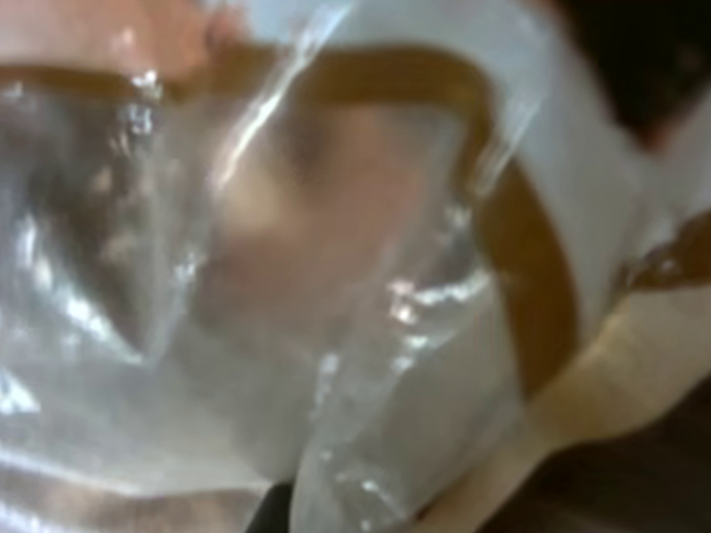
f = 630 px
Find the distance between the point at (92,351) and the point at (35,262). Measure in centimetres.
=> 2.3 centimeters
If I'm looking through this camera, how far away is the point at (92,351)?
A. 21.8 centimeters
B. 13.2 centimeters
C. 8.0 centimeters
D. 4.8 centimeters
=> B. 13.2 centimeters
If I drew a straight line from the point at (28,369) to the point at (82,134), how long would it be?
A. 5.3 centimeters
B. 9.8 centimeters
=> A. 5.3 centimeters
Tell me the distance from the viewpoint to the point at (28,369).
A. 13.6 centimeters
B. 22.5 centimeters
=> A. 13.6 centimeters
